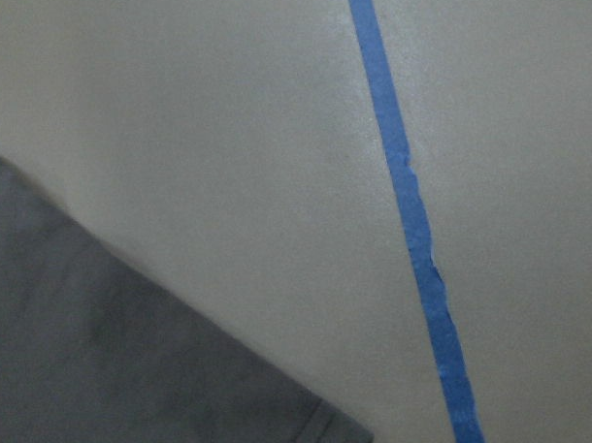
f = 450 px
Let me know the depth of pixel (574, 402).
That's 155 millimetres.
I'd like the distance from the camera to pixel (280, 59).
204 millimetres.
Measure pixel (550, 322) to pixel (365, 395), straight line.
My estimate is 73 millimetres.
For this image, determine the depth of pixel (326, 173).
I'd estimate 189 millimetres.
